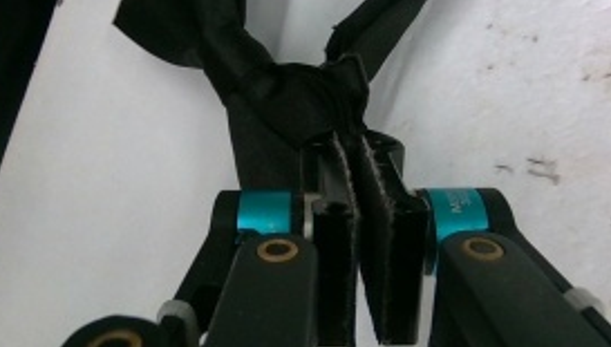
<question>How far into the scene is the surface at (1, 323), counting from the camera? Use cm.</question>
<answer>I'd estimate 15.8 cm.</answer>
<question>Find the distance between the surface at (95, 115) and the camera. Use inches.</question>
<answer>6.2 in or so.</answer>
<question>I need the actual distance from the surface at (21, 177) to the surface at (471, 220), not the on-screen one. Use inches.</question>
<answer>approx 5.8 in</answer>
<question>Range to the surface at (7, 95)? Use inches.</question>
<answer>The depth is 12.4 in.</answer>
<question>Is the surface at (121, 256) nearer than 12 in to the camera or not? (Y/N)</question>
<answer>Y</answer>
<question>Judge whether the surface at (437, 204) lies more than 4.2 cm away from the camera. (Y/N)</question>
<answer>Y</answer>
